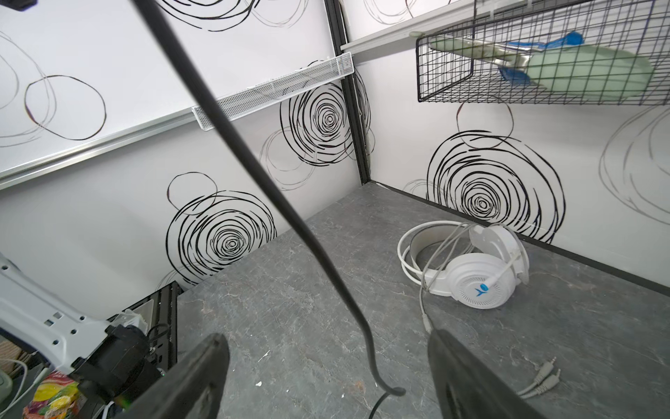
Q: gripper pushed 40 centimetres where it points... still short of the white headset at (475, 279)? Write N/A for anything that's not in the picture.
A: no
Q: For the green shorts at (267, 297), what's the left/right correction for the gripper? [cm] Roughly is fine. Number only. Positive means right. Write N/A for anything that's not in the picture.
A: N/A
